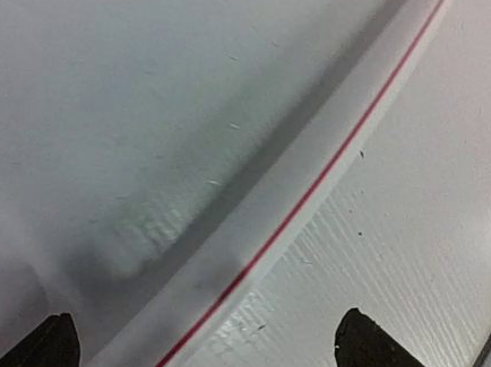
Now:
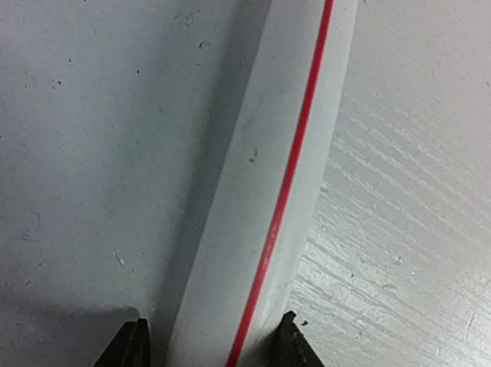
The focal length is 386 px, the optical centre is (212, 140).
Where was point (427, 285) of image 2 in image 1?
[415, 242]
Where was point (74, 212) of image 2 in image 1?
[263, 126]
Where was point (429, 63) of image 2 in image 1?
[437, 117]
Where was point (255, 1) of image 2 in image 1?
[366, 48]
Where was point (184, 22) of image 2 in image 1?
[334, 44]
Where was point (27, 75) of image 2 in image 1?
[251, 35]
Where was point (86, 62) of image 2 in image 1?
[284, 44]
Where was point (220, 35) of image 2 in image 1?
[348, 59]
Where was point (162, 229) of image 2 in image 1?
[305, 153]
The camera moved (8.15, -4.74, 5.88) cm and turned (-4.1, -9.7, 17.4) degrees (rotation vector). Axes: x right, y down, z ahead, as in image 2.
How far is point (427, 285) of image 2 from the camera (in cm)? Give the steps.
In image 1: (415, 242)
Lens distortion: too large to triangulate
Depth by eye ≈ 11.4 cm
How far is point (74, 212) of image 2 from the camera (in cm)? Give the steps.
In image 1: (263, 126)
Lens distortion: too large to triangulate
Depth by eye ≈ 9.9 cm
